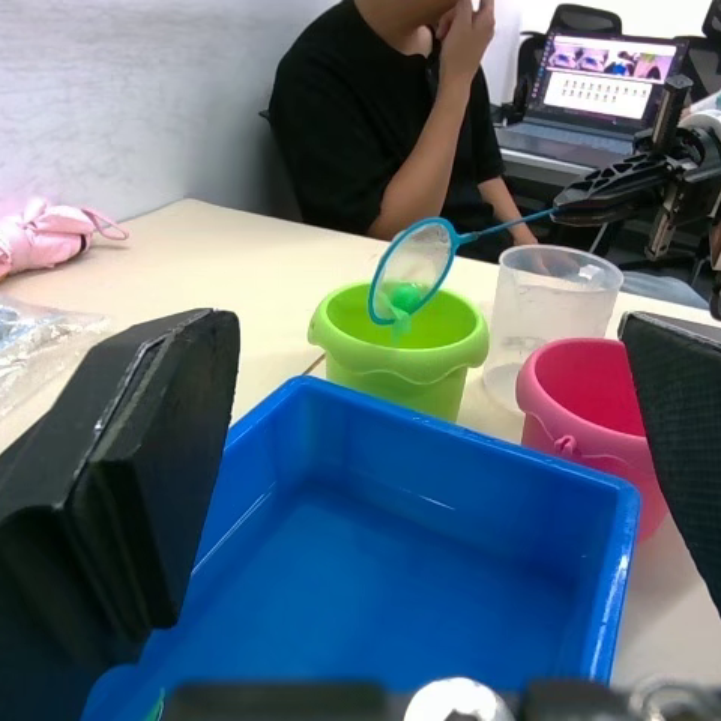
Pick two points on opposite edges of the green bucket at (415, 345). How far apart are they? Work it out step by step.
True size ≈ 11.0 cm
Edge pixels: (315, 311), (477, 366)
Size in pixels = √((477 − 315)² + (366 − 311)²) = 171 px
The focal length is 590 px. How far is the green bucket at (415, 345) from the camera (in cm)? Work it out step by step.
Depth = focal length × true size / size in pixels = 590 × 11.0 / 171 = 38.0 cm
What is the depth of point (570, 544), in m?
0.299
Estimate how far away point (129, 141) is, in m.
0.739
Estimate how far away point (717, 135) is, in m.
0.329
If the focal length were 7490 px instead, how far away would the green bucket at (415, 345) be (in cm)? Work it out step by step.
Depth = focal length × true size / size in pixels = 7490 × 11.0 / 171 = 481.8 cm
